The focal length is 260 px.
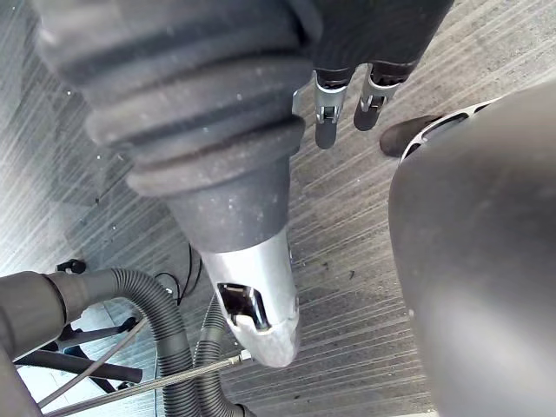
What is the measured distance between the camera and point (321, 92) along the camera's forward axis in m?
0.152

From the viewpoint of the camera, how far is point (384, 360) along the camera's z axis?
63.2cm

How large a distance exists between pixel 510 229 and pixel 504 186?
0.048 feet

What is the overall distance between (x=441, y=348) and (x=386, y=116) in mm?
582

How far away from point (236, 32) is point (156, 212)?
2.936 feet

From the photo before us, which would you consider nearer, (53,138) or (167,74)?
(167,74)

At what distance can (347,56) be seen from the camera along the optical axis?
66 mm

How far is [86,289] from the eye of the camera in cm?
34.1

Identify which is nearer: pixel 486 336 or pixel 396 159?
pixel 486 336

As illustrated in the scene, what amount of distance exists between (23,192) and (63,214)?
0.918 ft

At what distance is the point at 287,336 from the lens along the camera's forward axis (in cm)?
8.7

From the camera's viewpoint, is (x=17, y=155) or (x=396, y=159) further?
(x=17, y=155)

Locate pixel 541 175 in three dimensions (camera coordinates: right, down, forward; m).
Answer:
(0.072, -0.011, 0.069)

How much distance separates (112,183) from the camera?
0.914 meters

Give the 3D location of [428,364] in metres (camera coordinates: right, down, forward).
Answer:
(0.054, 0.050, 0.089)

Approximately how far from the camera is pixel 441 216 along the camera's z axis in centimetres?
9.6

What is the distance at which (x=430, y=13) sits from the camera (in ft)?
0.213

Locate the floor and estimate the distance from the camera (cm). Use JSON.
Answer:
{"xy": [348, 261], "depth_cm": 63.5}
